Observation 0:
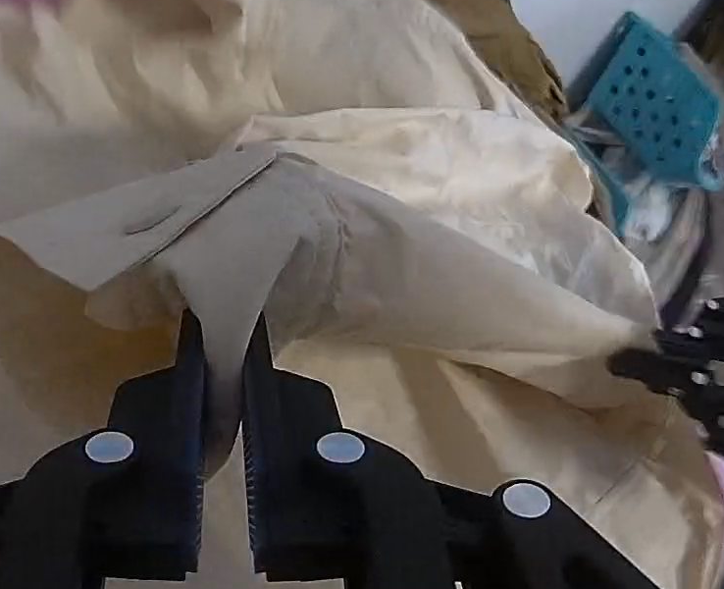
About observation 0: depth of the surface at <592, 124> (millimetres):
947
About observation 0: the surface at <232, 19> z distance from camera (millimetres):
272
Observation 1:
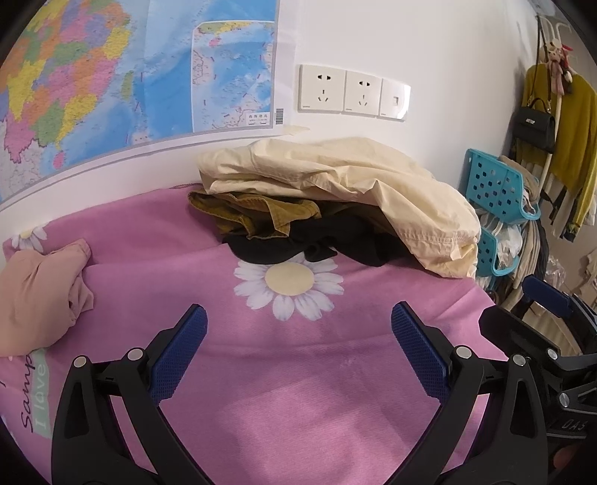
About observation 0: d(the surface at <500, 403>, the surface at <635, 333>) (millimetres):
81
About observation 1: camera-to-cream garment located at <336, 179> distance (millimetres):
261
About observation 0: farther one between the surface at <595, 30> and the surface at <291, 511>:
surface at <595, 30>
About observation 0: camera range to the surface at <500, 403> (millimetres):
275
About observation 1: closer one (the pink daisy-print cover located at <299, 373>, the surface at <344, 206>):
pink daisy-print cover located at <299, 373>
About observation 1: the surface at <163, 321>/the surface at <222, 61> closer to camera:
surface at <163, 321>
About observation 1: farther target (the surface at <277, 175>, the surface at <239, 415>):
surface at <277, 175>
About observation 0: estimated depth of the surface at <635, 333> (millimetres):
289
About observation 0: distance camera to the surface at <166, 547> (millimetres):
68
